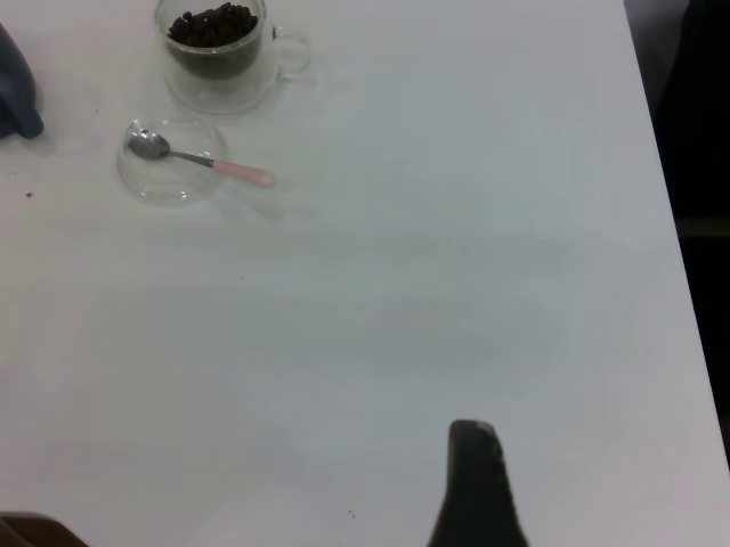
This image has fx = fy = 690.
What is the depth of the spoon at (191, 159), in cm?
57.0
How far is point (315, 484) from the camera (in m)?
0.45
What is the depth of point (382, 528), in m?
0.44
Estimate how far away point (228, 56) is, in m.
0.55
